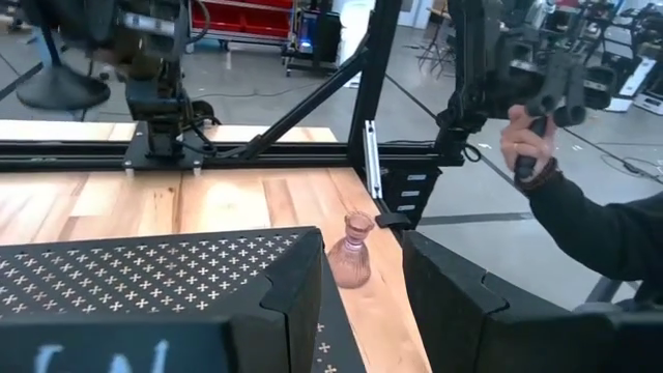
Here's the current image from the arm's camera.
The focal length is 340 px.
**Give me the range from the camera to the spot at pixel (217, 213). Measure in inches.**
20.4 in from the camera.

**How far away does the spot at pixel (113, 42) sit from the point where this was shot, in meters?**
Close to 0.310 m.

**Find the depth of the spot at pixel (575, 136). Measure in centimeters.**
Around 355.5 cm.

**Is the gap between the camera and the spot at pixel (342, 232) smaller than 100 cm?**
yes

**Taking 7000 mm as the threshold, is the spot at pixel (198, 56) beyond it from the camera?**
no

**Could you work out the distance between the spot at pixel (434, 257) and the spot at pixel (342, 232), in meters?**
Just about 0.454 m.

